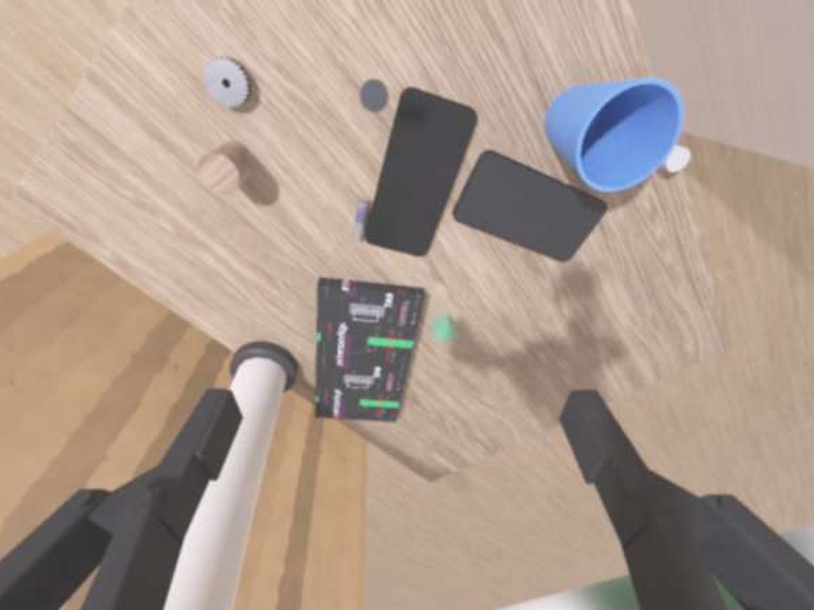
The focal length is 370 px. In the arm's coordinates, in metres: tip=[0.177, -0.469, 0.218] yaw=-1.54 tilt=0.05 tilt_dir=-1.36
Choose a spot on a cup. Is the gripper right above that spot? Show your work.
Cup: pixel (616, 129)
Spot straight below the gripper: (383, 168)
Offset right in the image ≈ 0.204 m
Offset up in the image ≈ 0.033 m
Image right, in the arm's axes = (cos(yaw), sin(yaw)) = (cos(-1.54), sin(-1.54)) = (0.031, -1.000)
Image up, in the arm's axes = (-sin(yaw), cos(yaw)) = (1.000, 0.031)
Move = offset right * image right + offset up * image up = 0.204 * (0.031, -1.000) + 0.033 * (1.000, 0.031) = (0.039, -0.203) m
Target = tip + move = (0.177, -0.469) + (0.039, -0.203) = (0.216, -0.672) m
Distance to move = sqrt(0.039^2 + (-0.203)^2) = 0.207 m
Lined up (within 0.02 m)? 0.207 >= 0.02, so no
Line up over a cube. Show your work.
Cube: pixel (444, 327)
Spot straight below the gripper: (383, 168)
Offset right in the image ≈ 0.071 m
Offset up in the image ≈ -0.187 m
Image right, in the arm's axes = (cos(yaw), sin(yaw)) = (cos(-1.54), sin(-1.54)) = (0.031, -1.000)
Image up, in the arm's axes = (-sin(yaw), cos(yaw)) = (1.000, 0.031)
Move = offset right * image right + offset up * image up = 0.071 * (0.031, -1.000) + (-0.187) * (1.000, 0.031) = (-0.185, -0.077) m
Target = tip + move = (0.177, -0.469) + (-0.185, -0.077) = (-0.008, -0.546) m
Distance to move = sqrt((-0.185)^2 + (-0.077)^2) = 0.200 m
Lined up before the move (within 0.02 m)? 0.200 >= 0.02, so no
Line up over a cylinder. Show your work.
Cylinder: pixel (226, 167)
Spot straight below the gripper: (383, 168)
Offset right in the image ≈ -0.134 m
Offset up in the image ≈ 0.015 m
Image right, in the arm's axes = (cos(yaw), sin(yaw)) = (cos(-1.54), sin(-1.54)) = (0.031, -1.000)
Image up, in the arm's axes = (-sin(yaw), cos(yaw)) = (1.000, 0.031)
Move = offset right * image right + offset up * image up = -0.134 * (0.031, -1.000) + 0.015 * (1.000, 0.031) = (0.011, 0.134) m
Target = tip + move = (0.177, -0.469) + (0.011, 0.134) = (0.188, -0.335) m
Distance to move = sqrt(0.011^2 + 0.134^2) = 0.134 m
Lined up before the move (within 0.02 m)? 0.134 >= 0.02, so no
